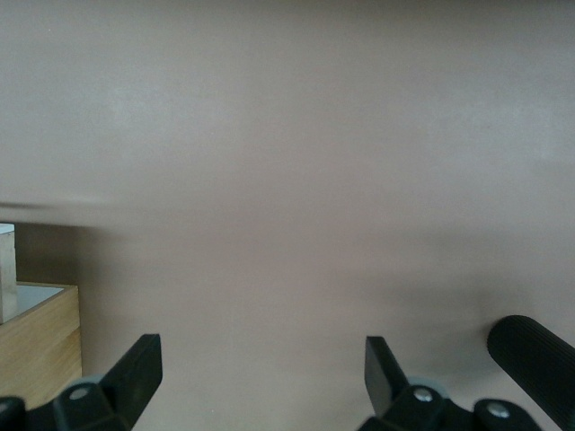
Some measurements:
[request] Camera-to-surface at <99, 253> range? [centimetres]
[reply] ~57.7 centimeters
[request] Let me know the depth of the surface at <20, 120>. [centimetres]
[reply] ~54.1 centimeters
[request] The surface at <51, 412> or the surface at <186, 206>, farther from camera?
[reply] The surface at <186, 206>
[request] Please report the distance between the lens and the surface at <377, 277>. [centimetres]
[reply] ~57.5 centimeters
